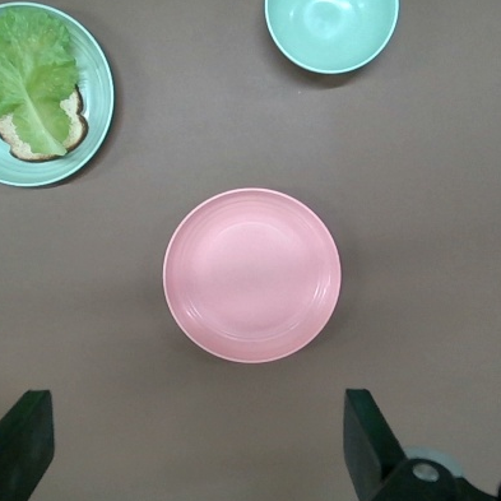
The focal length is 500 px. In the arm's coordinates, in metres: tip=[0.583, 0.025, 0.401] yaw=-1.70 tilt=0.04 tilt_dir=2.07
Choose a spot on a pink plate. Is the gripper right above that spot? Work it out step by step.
Pink plate: at (250, 259)
Spot straight below the gripper: (234, 228)
Offset right in the picture ≈ 0.018 m
Offset up in the picture ≈ -0.036 m
Picture right, in the arm's axes = (cos(yaw), sin(yaw)) = (cos(-1.70), sin(-1.70)) = (-0.129, -0.992)
Picture up, in the arm's axes = (-sin(yaw), cos(yaw)) = (0.992, -0.129)
Move = offset right · picture right + offset up · picture up = 0.018 · (-0.129, -0.992) + (-0.036) · (0.992, -0.129) = (-0.038, -0.013) m
Goal = tip + move = (0.583, 0.025) + (-0.038, -0.013) = (0.545, 0.012) m
Distance to move = √((-0.038)² + (-0.013)²) = 0.040 m
Lined up (within 0.02 m)? 0.040 ≥ 0.02, so no
